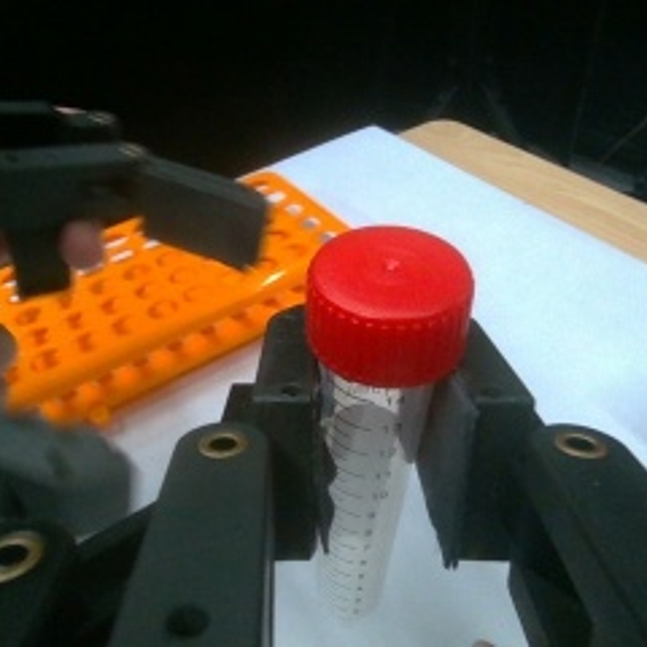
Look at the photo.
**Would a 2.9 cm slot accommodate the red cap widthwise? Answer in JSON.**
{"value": true}

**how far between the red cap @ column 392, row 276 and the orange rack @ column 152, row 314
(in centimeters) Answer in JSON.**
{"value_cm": 29.3}

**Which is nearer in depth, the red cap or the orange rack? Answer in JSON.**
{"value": "red cap"}

